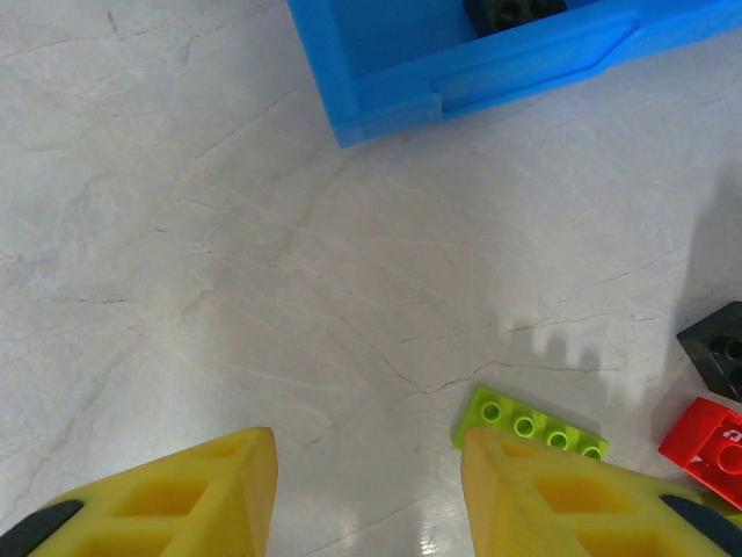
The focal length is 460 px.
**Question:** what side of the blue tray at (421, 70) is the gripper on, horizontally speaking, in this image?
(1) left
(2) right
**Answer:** (1)

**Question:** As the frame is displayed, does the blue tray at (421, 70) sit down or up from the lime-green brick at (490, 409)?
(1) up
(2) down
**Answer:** (1)

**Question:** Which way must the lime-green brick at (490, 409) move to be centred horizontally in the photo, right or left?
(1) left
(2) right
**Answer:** (1)

